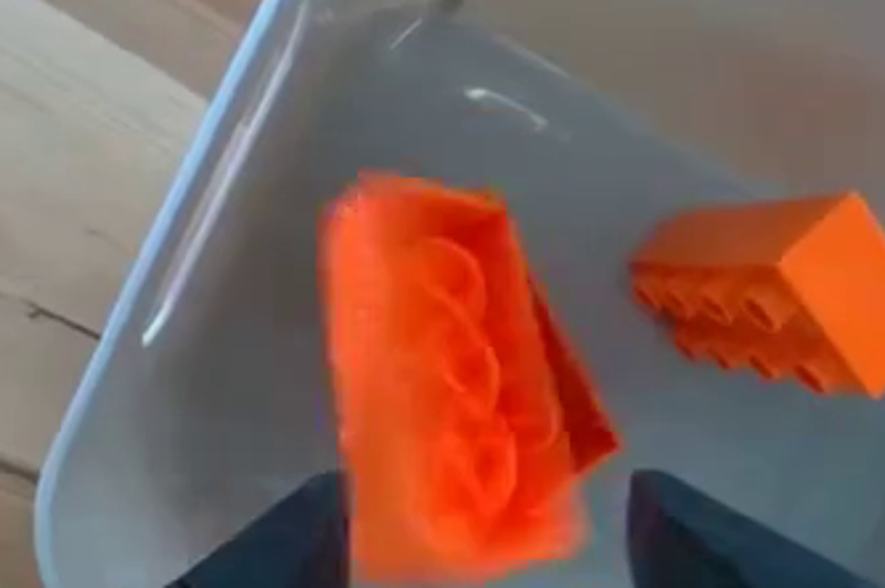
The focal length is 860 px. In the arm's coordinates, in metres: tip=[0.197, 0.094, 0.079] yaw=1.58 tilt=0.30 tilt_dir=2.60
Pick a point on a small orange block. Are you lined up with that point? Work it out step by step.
Small orange block: at (780, 287)
Where the gripper would land: (476, 482)
Offset right in the picture ~ 0.056 m
Offset up in the picture ~ 0.027 m
Picture right, in the arm's axes = (cos(yaw), sin(yaw)) = (cos(1.58), sin(1.58)) = (-0.009, 1.000)
Picture up, in the arm's axes = (-sin(yaw), cos(yaw)) = (-1.000, -0.009)
Move = offset right * picture right + offset up * picture up = 0.056 * (-0.009, 1.000) + 0.027 * (-1.000, -0.009) = (-0.028, 0.056) m
Goal = tip + move = (0.197, 0.094) + (-0.028, 0.056) = (0.169, 0.150) m
Distance to move = sqrt((-0.028)**2 + 0.056**2) = 0.063 m
Lined up (within 0.02 m)? 0.063 >= 0.02, so no
